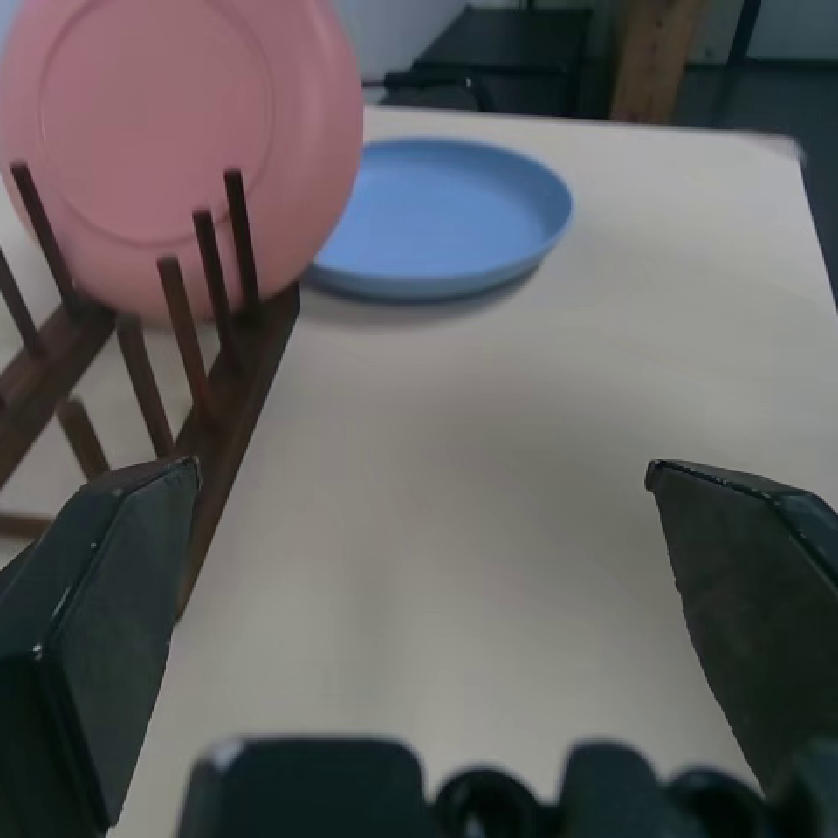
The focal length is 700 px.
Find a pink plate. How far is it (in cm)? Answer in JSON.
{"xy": [128, 100], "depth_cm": 29.4}
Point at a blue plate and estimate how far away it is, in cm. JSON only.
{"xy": [449, 219], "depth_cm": 43.4}
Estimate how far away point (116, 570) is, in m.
0.072
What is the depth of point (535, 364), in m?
0.330
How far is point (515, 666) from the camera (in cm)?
21.8
